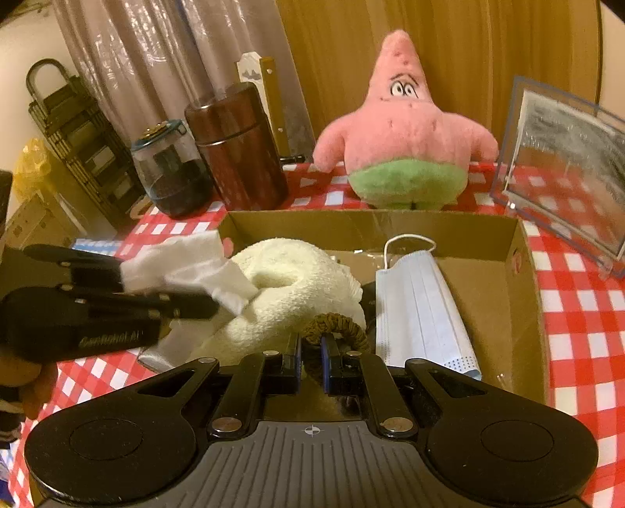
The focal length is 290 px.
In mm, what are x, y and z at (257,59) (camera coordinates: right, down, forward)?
(-178, -676, 750)

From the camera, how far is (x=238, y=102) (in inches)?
12.72

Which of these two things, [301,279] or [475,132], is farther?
[475,132]

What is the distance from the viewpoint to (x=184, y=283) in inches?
6.55

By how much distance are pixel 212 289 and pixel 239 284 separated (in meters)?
0.022

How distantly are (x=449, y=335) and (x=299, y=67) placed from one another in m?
0.431

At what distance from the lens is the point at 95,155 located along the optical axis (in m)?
1.563

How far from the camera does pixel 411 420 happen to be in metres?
0.062

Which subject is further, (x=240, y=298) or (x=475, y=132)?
(x=475, y=132)

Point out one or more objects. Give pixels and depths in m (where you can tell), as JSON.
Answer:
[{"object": "open cardboard box", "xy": [523, 274], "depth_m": 0.214}, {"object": "brown braided hair tie", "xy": [336, 324]}, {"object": "pale blue face mask", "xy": [421, 304], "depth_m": 0.206}, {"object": "cream towel", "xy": [297, 288], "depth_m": 0.200}, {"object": "crumpled white cloth", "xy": [187, 265], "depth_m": 0.170}]

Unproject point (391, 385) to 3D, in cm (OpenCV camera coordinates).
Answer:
(2.3, 3.4, 7.8)

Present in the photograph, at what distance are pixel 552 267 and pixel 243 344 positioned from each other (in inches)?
13.18

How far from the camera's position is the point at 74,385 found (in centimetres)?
29.7

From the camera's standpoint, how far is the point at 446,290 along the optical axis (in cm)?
20.9

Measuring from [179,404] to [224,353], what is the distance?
0.434 feet

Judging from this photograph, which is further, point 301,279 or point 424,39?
point 424,39

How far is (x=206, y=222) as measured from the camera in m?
0.465

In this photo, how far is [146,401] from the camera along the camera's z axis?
0.063m
